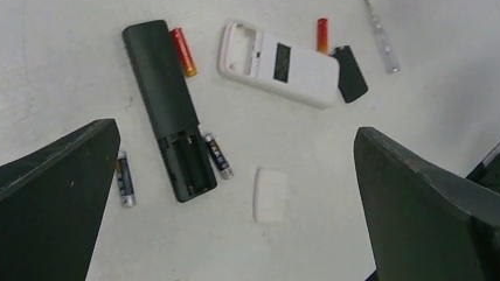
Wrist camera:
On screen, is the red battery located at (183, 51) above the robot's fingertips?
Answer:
Yes.
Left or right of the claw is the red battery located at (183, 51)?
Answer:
Left.
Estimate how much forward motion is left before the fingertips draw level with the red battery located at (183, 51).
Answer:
About 18.6 cm.
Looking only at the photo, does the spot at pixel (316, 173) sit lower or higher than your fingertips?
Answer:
Lower.
